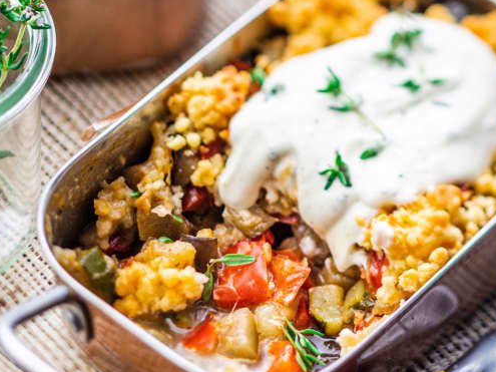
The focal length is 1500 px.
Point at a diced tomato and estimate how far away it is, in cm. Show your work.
Location: (244, 277)
Endpoints: (227, 308), (266, 236)
Size in pixels = √((266 - 227)² + (308 - 236)²) = 82 px
Physical size ≈ 2.3 cm
Distance = focal length · physical size / size in pixels = 1500 · 2.3 / 82 = 42.1 cm
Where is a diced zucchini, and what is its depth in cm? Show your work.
Location: (99, 273)
Endpoints: (90, 249), (111, 302)
Size in pixels = √((111 - 90)² + (302 - 249)²) = 57 px
Physical size ≈ 1.6 cm
Distance = focal length · physical size / size in pixels = 1500 · 1.6 / 57 = 42.1 cm
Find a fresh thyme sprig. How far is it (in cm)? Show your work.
Location: (346, 100)
Endpoints: (327, 67), (384, 138)
Size in pixels = √((384 - 327)² + (138 - 67)²) = 91 px
Physical size ≈ 2.7 cm
Distance = focal length · physical size / size in pixels = 1500 · 2.7 / 91 = 44.5 cm
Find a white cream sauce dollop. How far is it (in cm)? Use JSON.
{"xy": [391, 105], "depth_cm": 45.3}
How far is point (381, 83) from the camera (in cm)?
45.8
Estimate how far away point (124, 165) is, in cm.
43.7
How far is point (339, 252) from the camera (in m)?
0.432
